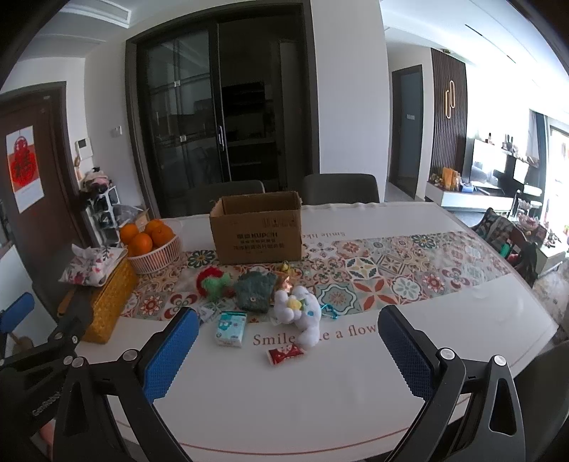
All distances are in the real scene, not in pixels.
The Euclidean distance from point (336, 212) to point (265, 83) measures 151 cm.
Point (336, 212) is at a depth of 86 cm.
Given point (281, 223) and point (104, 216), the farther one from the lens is point (104, 216).
